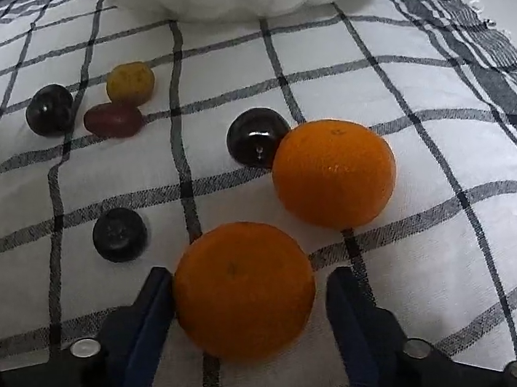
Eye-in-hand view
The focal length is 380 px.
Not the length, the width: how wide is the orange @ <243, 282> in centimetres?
about 4.2 cm
